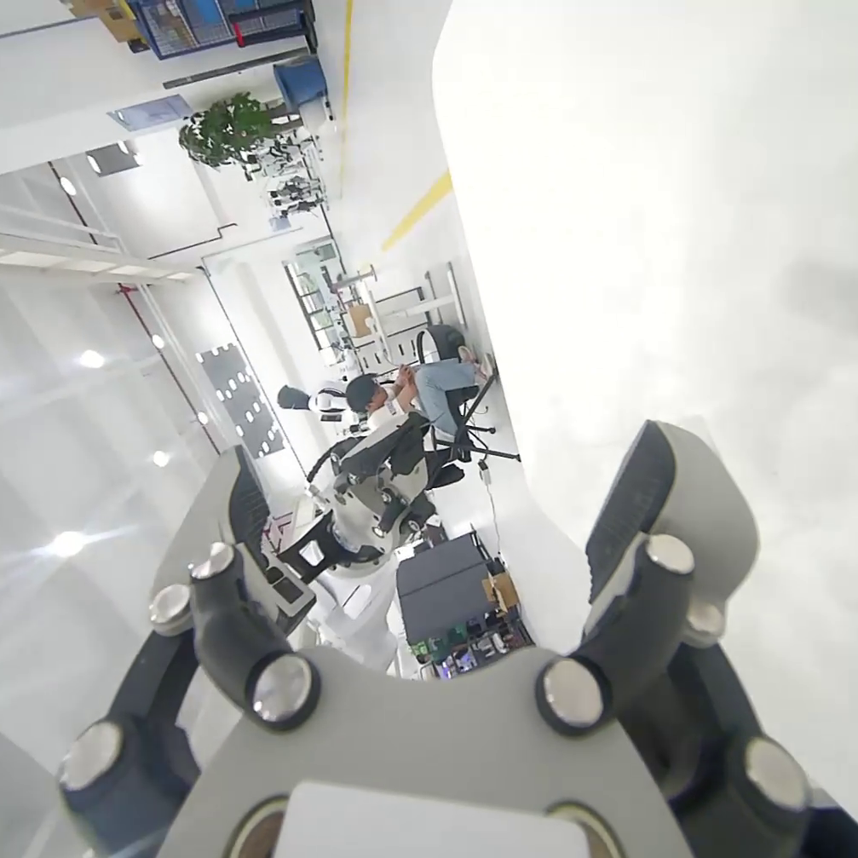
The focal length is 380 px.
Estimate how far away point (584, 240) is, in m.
0.278
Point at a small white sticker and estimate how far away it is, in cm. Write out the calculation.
Location: (348, 842)
Opposite edges: (279, 840), (585, 840)
Size in the image = 585 - 279 = 306 px
Real size ≈ 3.6 cm
Distance = focal length · real size / size in the image = 380 · 3.6 / 306 = 4.5 cm
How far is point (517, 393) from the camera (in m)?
0.521
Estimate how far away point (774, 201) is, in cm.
15.7
